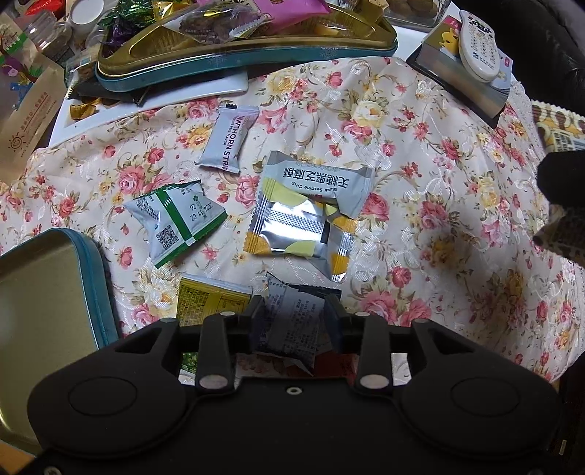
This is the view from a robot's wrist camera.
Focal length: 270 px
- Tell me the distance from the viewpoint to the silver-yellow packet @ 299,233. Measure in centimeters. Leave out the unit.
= 17.1
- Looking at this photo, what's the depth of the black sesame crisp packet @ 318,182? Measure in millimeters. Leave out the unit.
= 177
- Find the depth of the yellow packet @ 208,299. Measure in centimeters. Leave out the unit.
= 17.1
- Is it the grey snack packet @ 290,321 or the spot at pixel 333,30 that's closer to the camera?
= grey snack packet @ 290,321
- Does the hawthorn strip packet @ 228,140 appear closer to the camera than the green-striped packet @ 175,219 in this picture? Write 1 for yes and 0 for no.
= 0
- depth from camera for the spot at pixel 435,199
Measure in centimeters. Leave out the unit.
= 20.1
